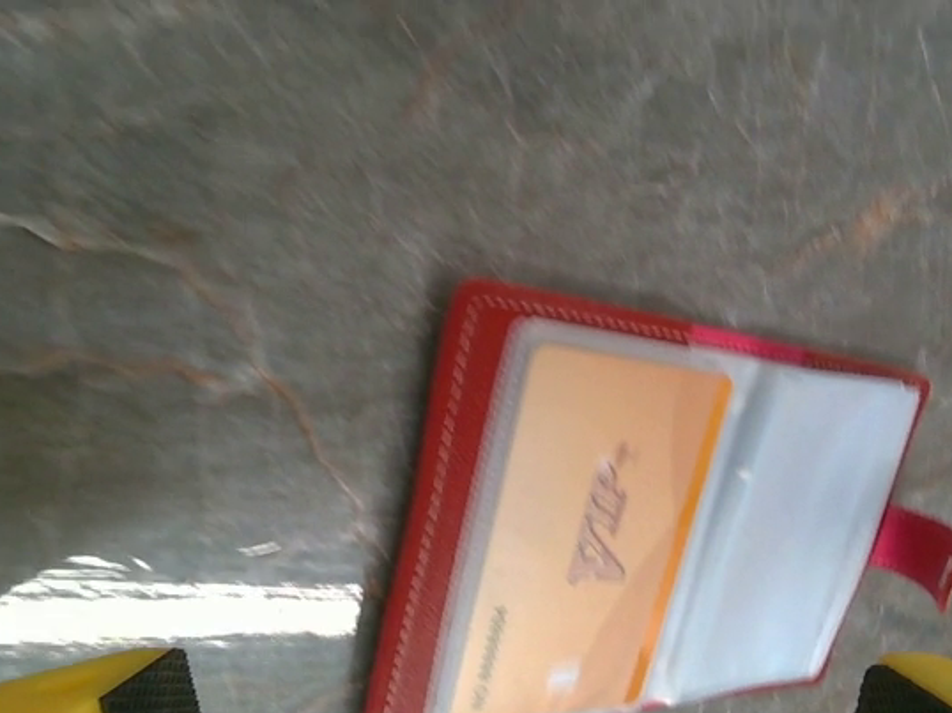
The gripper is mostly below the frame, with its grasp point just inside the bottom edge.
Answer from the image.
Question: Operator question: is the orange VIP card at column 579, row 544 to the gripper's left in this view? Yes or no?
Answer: no

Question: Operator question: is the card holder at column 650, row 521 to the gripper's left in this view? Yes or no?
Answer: no

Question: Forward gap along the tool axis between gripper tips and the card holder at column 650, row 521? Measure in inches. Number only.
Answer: 2.6

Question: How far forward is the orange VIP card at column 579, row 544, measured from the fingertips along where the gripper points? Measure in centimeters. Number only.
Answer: 5.6

